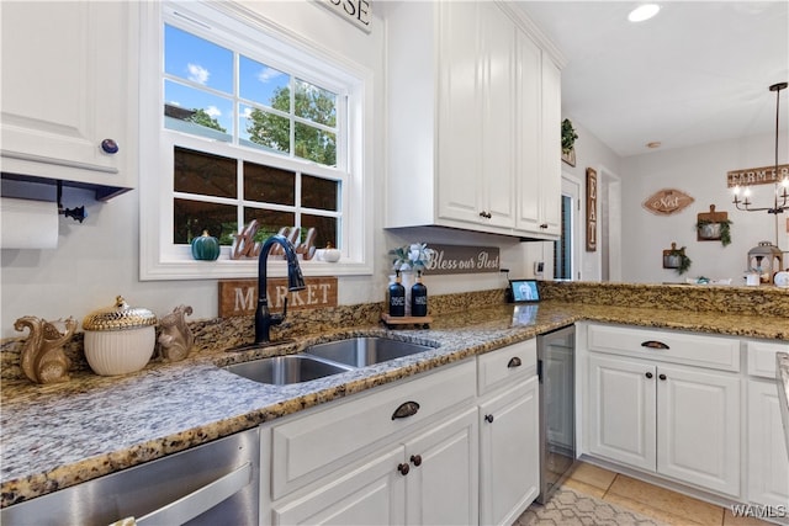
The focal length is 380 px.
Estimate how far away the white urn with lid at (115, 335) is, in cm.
102.2
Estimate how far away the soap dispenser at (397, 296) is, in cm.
178.2
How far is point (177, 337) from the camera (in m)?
1.183
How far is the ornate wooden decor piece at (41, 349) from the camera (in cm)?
95.3
